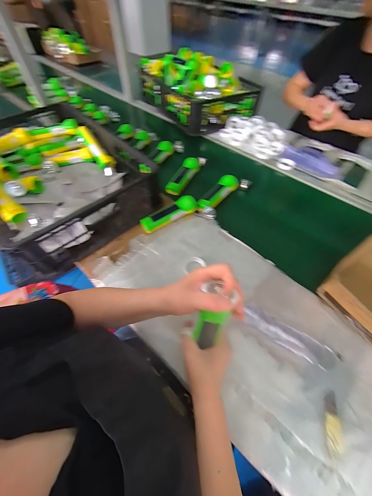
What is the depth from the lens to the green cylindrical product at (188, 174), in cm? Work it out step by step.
Opposite edges: (198, 157), (168, 194)
Real size across the line of sight ≈ 16.8 cm
Size in pixels = √((198 - 168)² + (194 - 157)²) = 48 px
Focal length ≈ 200 px
Depth = focal length · real size / size in pixels = 200 · 16.8 / 48 = 70.0 cm
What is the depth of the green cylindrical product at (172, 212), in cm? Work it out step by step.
Opposite edges: (142, 227), (196, 200)
Real size across the line of sight ≈ 17.7 cm
Size in pixels = √((196 - 142)² + (227 - 200)²) = 60 px
Depth = focal length · real size / size in pixels = 200 · 17.7 / 60 = 59.0 cm
